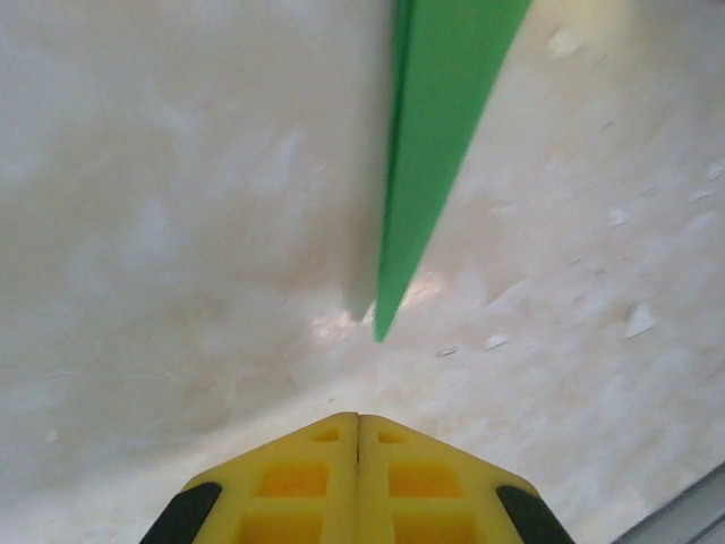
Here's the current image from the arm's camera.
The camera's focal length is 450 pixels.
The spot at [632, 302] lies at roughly 15.1 centimeters from the camera.
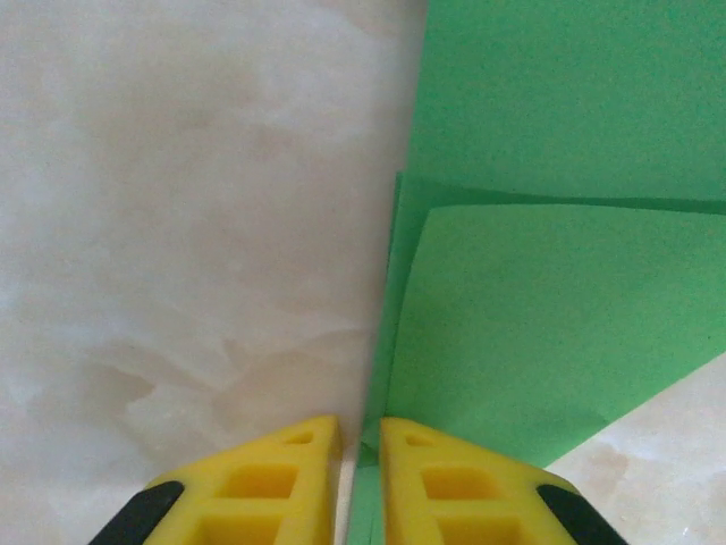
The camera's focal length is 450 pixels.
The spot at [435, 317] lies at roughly 8.5 centimeters from the camera.
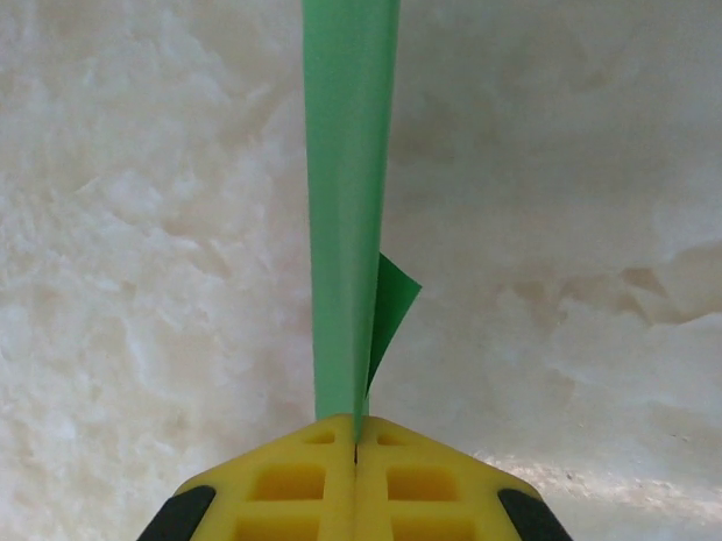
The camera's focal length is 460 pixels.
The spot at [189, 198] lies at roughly 23.6 centimeters from the camera.
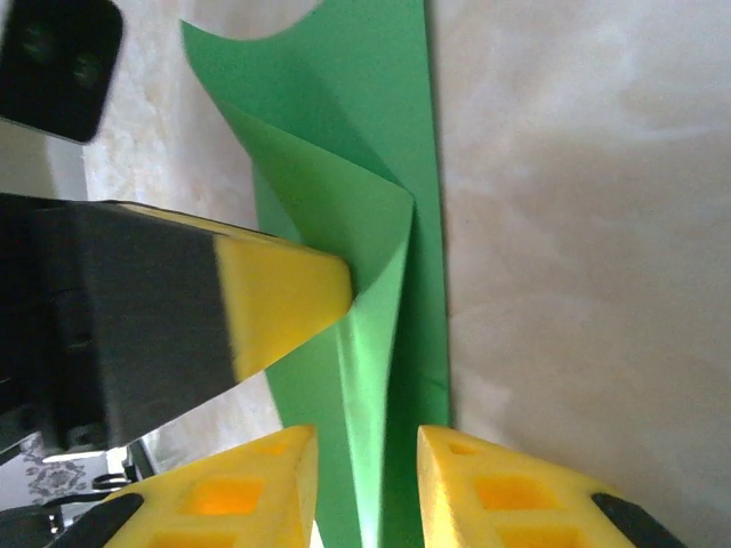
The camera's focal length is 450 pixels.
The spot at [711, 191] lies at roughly 6.3 centimeters from the camera.
